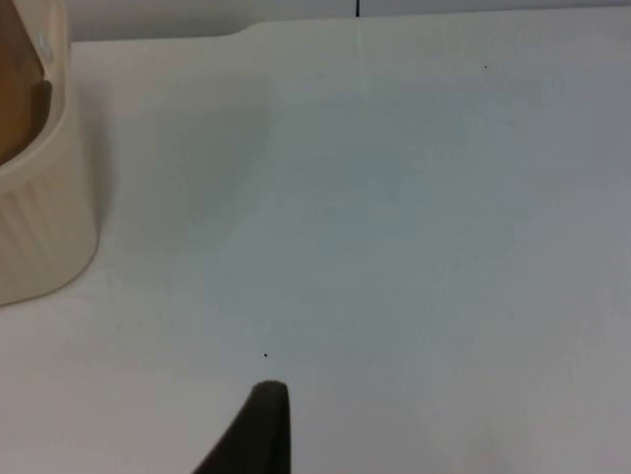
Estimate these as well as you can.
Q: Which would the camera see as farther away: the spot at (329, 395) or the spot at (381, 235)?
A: the spot at (381, 235)
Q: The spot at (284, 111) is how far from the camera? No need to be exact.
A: around 0.62 m
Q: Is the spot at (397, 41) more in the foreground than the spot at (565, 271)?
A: nope
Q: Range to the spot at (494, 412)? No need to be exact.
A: around 0.40 m
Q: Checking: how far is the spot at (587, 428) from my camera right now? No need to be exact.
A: around 0.40 m
